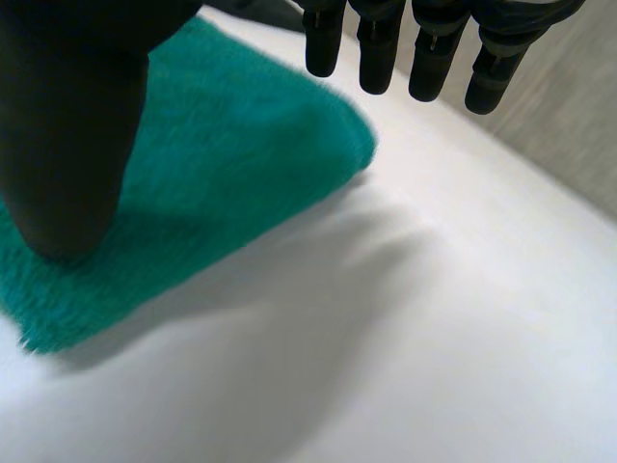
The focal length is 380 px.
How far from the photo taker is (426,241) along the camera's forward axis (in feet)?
0.80

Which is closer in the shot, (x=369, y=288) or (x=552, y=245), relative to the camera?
(x=369, y=288)

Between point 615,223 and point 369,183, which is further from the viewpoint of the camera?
point 615,223

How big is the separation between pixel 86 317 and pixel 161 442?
4.8 cm

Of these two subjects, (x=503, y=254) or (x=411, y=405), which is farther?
(x=503, y=254)

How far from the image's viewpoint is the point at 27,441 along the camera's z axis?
96 millimetres

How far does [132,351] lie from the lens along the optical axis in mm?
124

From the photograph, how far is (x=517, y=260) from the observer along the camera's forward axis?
27.6cm

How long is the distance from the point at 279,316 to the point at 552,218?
0.36 metres

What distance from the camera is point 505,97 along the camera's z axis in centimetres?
55.6

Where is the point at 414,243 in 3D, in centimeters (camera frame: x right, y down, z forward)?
(6.8, 0.9, 23.7)

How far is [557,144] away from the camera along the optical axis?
20.46 inches

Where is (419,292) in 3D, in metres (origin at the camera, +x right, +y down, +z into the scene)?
(0.061, 0.034, 0.203)

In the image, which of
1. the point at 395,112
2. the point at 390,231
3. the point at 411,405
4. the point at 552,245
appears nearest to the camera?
the point at 411,405

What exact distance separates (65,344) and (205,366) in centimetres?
4.5

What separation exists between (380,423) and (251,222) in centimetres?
10.3

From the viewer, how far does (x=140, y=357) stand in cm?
12.4

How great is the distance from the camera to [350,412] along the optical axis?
136 millimetres

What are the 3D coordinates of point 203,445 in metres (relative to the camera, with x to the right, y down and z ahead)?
(-0.030, 0.063, 0.110)

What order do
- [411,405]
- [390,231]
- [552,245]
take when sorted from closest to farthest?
[411,405] → [390,231] → [552,245]

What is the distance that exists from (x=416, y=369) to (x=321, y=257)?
68 mm

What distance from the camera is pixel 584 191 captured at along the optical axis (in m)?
0.51
